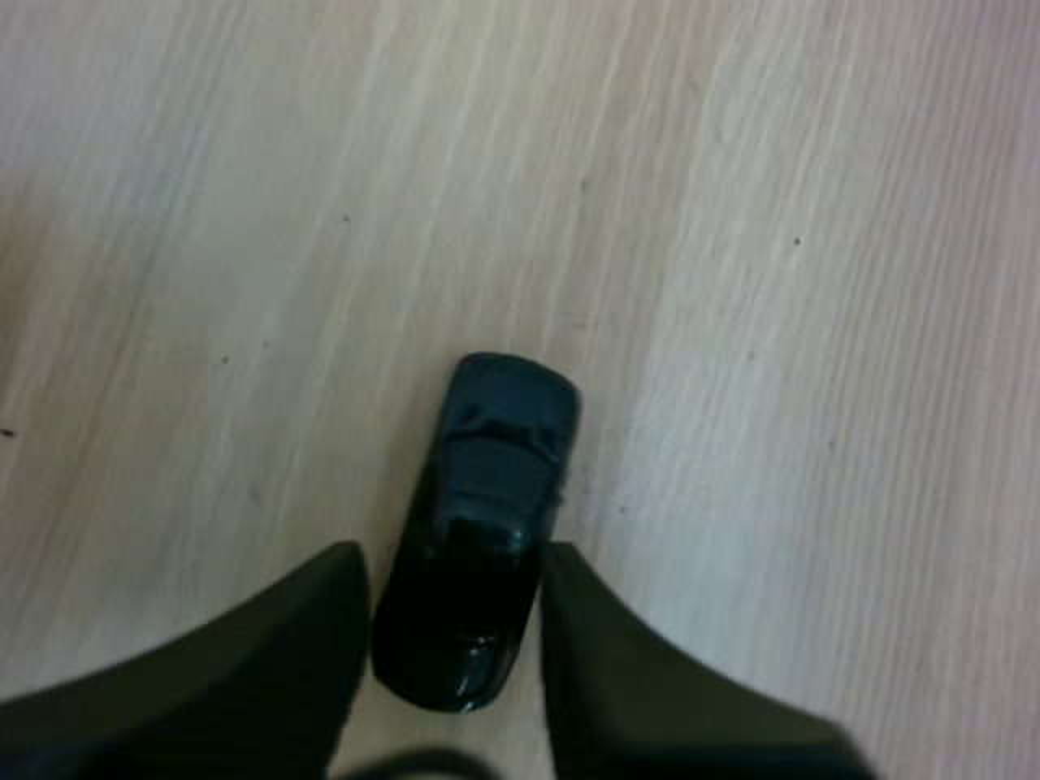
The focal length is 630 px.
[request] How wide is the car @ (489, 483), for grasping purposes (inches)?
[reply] 1.0 inches
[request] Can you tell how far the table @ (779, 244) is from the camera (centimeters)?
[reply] 14.7 centimeters
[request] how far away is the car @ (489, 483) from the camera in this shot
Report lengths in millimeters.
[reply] 115 millimeters
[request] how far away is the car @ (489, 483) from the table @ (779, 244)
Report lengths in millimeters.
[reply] 90 millimeters
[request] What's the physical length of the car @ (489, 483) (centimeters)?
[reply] 6.8 centimeters
